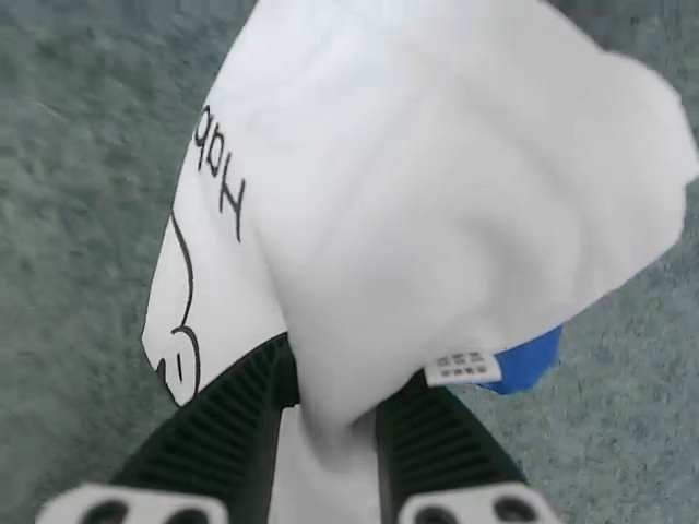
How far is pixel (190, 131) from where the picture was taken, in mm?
The depth is 228 mm.
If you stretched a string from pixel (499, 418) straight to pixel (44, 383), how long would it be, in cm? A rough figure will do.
Around 24 cm.
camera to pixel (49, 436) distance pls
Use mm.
About 244 mm.
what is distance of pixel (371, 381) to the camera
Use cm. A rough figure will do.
I'd say 11 cm.
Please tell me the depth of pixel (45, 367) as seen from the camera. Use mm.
Approximately 237 mm.
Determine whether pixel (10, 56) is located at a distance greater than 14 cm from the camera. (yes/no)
yes
